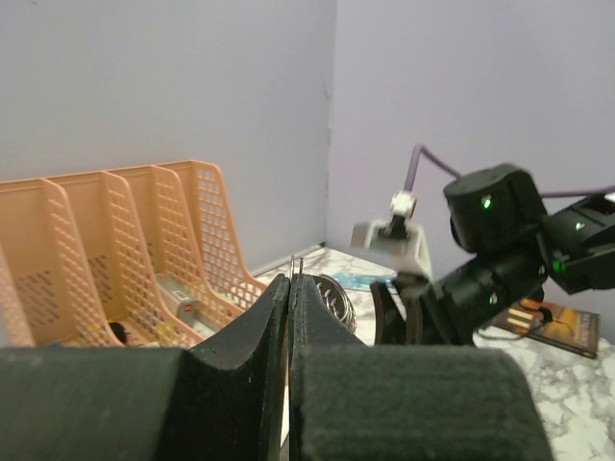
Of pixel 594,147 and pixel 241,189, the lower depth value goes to pixel 594,147.
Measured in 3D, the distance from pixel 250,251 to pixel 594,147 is 70.2 cm.
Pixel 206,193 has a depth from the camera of 68.5 cm.
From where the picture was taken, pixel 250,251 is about 87.9 cm away.
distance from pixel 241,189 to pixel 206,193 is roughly 13.6 cm
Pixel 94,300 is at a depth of 49.4 cm.
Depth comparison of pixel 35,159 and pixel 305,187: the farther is pixel 305,187.
